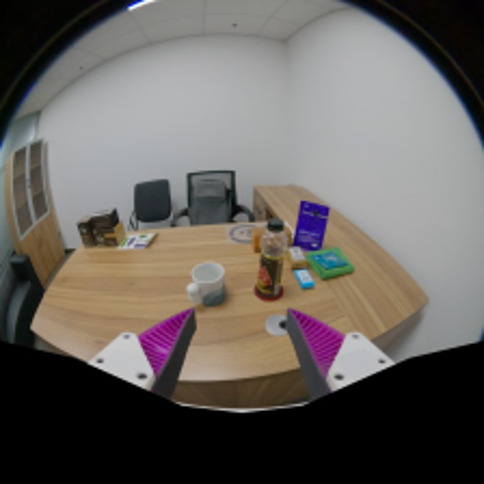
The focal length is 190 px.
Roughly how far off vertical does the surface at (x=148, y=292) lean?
90 deg
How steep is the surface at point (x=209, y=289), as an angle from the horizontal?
89 deg
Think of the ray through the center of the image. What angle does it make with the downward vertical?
59 deg
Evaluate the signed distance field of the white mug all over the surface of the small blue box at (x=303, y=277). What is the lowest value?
9.1 inches
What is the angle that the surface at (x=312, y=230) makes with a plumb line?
12 deg
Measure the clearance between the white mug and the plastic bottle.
3.5 inches
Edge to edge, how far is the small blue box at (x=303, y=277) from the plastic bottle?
3.2 inches
